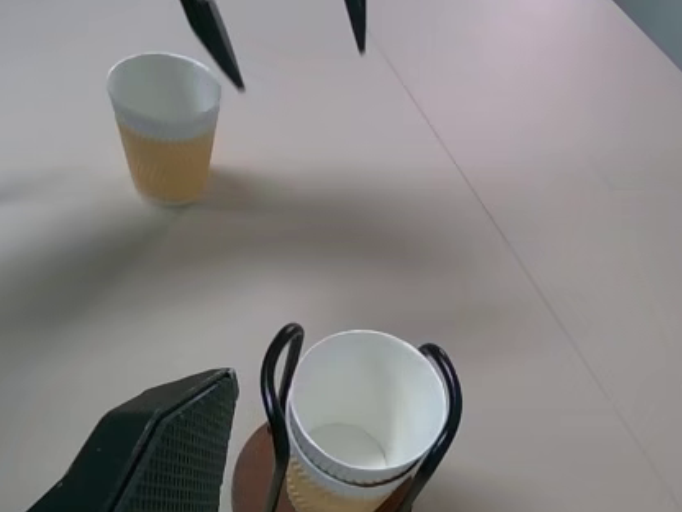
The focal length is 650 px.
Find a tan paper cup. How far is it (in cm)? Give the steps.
Position in the image: (164, 96)
Endpoints: (154, 53), (194, 199)
Size in the image = √((194 - 154)² + (199 - 53)²) = 151 px
Physical size ≈ 9.8 cm
Depth = focal length · physical size / size in the image = 650 · 9.8 / 151 = 42.2 cm
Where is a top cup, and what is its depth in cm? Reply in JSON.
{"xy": [368, 399], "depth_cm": 34.5}
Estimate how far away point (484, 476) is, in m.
0.40
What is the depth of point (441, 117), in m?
0.59
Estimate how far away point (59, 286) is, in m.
0.40
